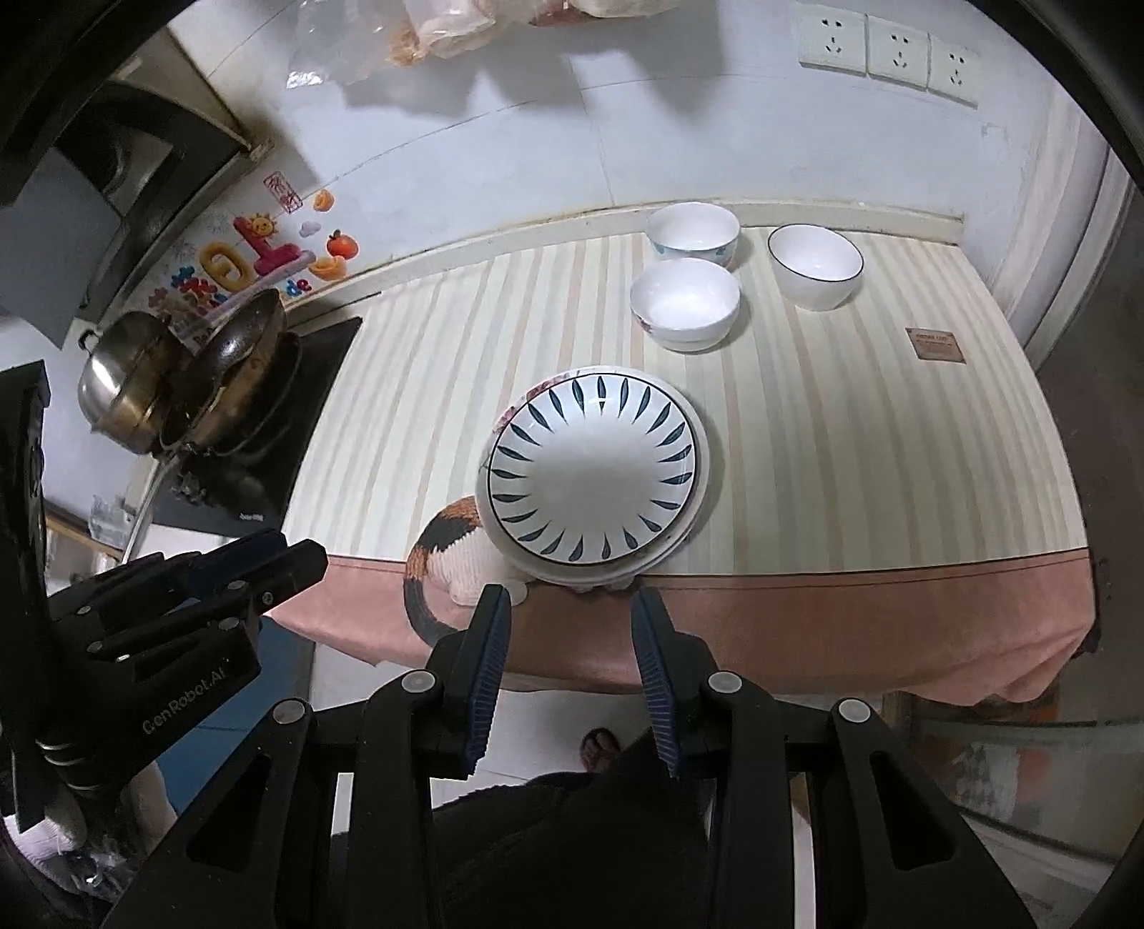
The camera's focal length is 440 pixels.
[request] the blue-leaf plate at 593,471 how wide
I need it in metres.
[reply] Something like 0.206 metres.
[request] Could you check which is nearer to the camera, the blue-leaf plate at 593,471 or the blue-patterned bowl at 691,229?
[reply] The blue-leaf plate, I think.
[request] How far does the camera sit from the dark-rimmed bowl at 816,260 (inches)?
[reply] 17.2 inches, roughly.
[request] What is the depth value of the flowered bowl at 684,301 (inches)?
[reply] I'd say 18.3 inches.
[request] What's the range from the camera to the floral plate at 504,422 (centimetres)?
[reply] I'd estimate 41.5 centimetres.
